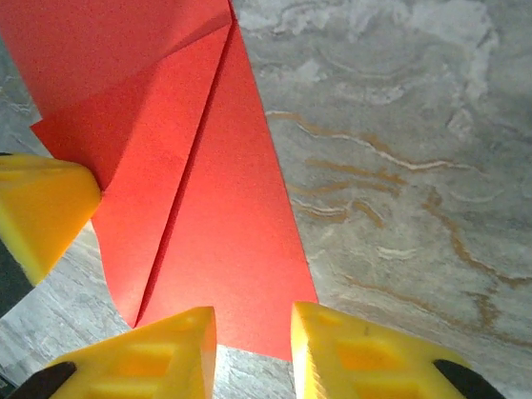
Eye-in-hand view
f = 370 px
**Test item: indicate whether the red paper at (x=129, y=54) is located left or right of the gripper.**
left

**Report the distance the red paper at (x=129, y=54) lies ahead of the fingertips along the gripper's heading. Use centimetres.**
4.5

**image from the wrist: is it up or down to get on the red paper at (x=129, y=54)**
up

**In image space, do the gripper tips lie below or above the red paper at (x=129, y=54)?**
below

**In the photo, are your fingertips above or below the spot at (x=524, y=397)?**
above

